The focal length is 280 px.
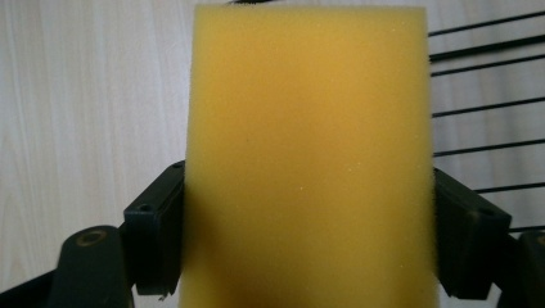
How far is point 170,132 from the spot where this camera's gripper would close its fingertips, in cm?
9.8

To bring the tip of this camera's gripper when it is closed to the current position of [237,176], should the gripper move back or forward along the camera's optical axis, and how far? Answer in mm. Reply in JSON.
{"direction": "back", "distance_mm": 41}

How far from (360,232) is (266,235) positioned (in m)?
0.024

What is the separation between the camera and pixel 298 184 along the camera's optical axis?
0.071 m

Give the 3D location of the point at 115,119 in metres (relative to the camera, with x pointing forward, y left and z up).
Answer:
(0.182, 0.102, 0.022)

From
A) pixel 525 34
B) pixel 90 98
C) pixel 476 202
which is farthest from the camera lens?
pixel 90 98

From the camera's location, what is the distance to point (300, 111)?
0.072 meters

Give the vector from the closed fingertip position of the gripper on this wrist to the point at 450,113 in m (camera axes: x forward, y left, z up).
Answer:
(0.039, -0.088, 0.028)

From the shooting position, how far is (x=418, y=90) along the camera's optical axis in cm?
7.3

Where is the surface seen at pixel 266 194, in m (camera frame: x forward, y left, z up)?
(0.071, 0.001, -0.010)

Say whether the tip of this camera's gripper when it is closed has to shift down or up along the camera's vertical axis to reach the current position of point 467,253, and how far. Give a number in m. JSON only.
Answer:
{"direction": "down", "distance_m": 0.017}

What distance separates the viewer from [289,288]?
70 mm

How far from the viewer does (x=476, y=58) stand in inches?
5.93

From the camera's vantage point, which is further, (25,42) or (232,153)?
(25,42)

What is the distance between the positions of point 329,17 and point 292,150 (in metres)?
0.037

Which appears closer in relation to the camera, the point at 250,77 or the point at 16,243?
the point at 250,77

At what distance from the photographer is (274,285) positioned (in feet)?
0.232

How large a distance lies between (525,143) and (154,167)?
208 millimetres

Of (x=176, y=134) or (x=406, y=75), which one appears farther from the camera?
(x=176, y=134)

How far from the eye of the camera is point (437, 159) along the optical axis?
0.494ft

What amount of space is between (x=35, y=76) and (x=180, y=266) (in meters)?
0.202

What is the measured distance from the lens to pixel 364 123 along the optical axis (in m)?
0.071

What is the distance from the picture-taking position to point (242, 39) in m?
0.074

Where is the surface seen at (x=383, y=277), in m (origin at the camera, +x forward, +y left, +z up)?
(0.070, -0.028, -0.031)

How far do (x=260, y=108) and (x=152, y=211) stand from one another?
36 mm

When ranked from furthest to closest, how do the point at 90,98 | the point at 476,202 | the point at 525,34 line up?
the point at 90,98 → the point at 525,34 → the point at 476,202
